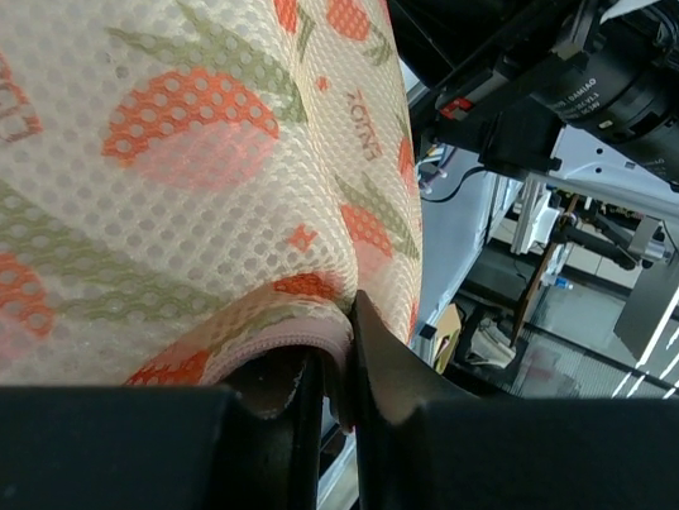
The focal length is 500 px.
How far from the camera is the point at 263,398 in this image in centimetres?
7.5

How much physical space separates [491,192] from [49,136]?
0.993 meters

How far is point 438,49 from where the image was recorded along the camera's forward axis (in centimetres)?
23.4

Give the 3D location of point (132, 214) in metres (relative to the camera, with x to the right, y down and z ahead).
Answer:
(-0.040, -0.008, 0.096)

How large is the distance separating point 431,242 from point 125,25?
2.320 ft

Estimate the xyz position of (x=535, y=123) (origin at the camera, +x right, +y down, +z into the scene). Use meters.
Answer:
(0.197, -0.132, 0.492)

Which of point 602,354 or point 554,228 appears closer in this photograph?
point 554,228

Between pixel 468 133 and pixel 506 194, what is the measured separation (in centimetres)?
64.2

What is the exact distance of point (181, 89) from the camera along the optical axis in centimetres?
9.7

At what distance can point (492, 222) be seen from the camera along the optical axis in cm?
113.6

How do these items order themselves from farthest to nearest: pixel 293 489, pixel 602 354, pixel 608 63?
pixel 602 354 > pixel 608 63 > pixel 293 489

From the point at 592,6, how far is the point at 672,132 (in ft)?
0.264

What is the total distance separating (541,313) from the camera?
14.338 feet

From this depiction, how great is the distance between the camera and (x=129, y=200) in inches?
3.76

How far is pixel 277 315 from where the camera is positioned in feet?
0.328

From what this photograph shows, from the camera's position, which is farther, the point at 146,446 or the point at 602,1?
the point at 602,1

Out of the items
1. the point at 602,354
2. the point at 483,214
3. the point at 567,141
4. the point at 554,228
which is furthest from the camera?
the point at 602,354

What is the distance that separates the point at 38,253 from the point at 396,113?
0.390 feet

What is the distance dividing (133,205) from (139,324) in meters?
0.023

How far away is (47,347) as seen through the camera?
0.300 feet

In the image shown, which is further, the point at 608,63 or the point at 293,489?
the point at 608,63

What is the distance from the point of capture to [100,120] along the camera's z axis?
9.3 cm

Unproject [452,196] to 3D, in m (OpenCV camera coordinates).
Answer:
(0.172, -0.089, 0.756)
